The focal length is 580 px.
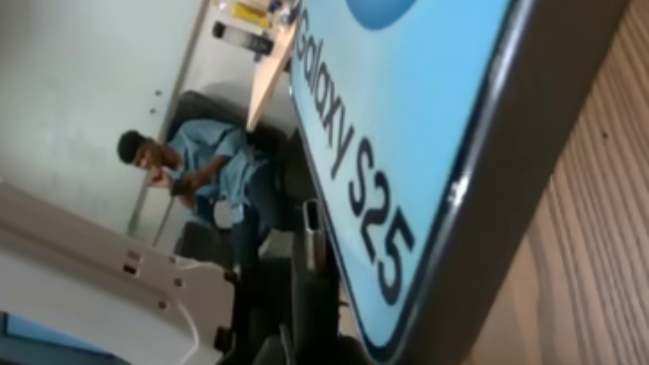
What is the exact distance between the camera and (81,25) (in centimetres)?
233.6

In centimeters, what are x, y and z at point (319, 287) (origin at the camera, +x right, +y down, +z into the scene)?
(-0.1, 1.5, 8.3)

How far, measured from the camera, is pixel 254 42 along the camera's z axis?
212.5 centimetres

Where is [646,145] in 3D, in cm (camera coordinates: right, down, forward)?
(16.3, -1.9, 29.5)

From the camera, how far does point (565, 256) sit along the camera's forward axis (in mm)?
328

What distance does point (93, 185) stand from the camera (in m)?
2.931

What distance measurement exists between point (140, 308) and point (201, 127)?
226.2cm

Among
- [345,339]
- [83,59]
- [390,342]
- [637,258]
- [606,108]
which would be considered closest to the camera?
[390,342]

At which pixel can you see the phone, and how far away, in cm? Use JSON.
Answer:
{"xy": [429, 43], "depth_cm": 5.0}

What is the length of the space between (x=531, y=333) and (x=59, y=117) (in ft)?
8.868

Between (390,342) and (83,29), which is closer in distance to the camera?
(390,342)

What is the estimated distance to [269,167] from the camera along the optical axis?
7.787 feet

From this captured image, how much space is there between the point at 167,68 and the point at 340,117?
8.264 feet

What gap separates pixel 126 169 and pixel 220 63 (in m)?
0.827

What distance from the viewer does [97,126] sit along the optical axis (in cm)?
267.8

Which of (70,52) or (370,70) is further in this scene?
(70,52)

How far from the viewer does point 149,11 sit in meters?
2.280

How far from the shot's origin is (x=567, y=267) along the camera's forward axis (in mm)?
324
